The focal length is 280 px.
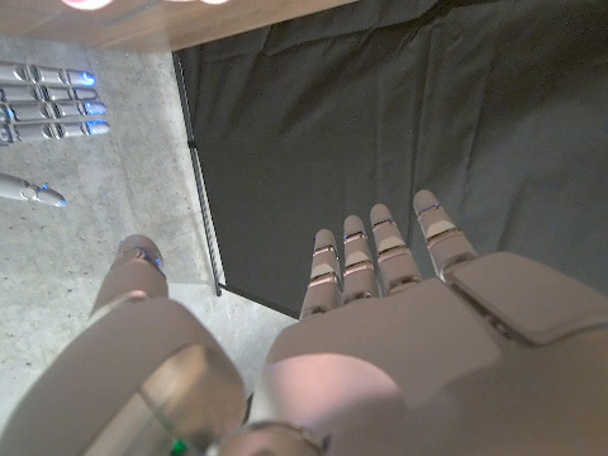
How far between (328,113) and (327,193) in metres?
0.18

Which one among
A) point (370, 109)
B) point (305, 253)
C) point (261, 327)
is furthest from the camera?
point (261, 327)

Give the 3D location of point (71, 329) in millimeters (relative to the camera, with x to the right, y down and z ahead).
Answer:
(-740, 301, 926)

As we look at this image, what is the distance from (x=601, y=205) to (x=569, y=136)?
4.61 inches

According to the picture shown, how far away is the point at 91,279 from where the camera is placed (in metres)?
0.95

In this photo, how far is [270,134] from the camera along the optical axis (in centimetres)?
78.3

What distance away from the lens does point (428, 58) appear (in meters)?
0.51

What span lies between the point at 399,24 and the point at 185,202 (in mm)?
884

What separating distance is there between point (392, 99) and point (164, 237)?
2.931 feet

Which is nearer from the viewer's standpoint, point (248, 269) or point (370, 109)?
point (370, 109)

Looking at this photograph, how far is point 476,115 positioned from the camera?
0.50 meters

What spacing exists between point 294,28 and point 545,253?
66.9 cm

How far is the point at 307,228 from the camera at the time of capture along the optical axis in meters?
0.81

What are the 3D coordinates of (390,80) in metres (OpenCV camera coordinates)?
(0.174, -0.270, 0.562)

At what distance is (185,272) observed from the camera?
113.4 centimetres

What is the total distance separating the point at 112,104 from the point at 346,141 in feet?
2.48

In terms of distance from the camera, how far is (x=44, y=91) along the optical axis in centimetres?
35.5

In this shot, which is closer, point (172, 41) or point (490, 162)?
point (490, 162)

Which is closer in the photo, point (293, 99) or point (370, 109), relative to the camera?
point (370, 109)

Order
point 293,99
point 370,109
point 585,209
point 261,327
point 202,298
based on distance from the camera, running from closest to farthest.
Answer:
point 585,209 < point 370,109 < point 293,99 < point 202,298 < point 261,327

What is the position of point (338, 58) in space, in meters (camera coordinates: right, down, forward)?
(0.076, -0.333, 0.610)

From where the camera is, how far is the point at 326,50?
621mm

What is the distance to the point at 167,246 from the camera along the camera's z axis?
1.07m
